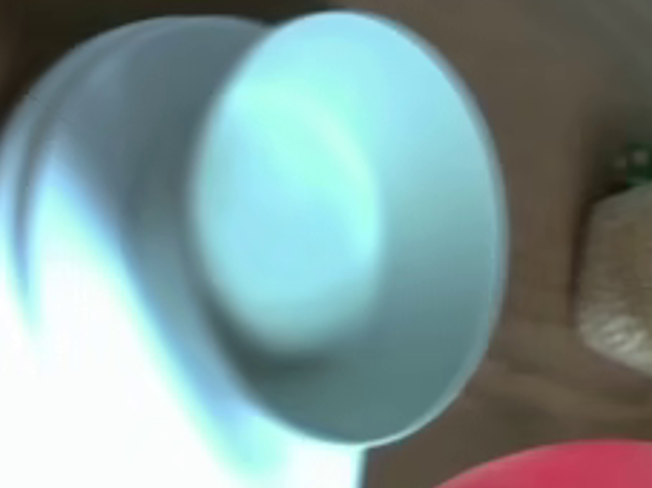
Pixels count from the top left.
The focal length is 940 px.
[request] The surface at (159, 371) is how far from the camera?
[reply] Around 27.3 cm.
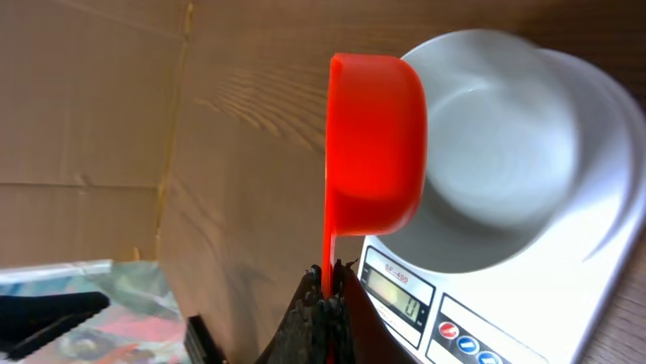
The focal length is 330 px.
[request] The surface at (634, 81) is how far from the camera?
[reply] Around 17.1 cm.
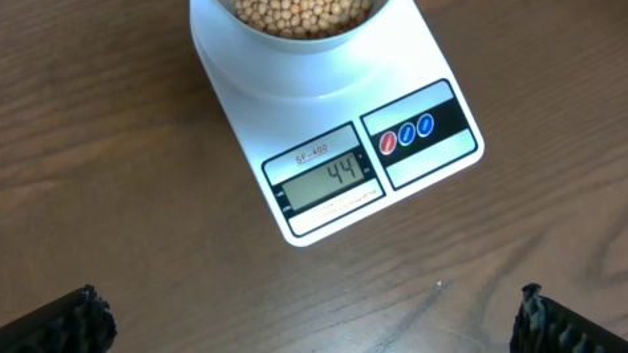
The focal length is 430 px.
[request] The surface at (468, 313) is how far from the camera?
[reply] Around 29.5 cm.
